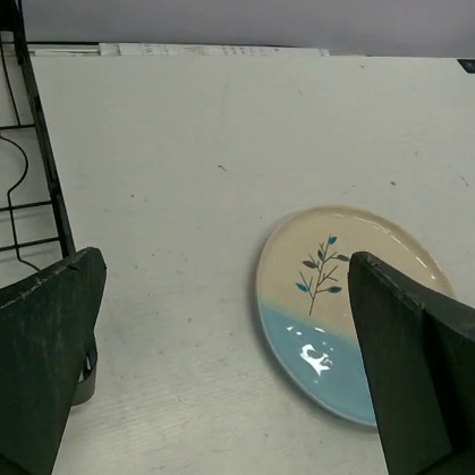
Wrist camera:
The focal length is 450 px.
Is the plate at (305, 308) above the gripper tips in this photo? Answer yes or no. no
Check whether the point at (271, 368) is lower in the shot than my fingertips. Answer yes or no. yes
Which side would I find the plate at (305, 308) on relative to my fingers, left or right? right
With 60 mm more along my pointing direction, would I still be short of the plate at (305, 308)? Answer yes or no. yes
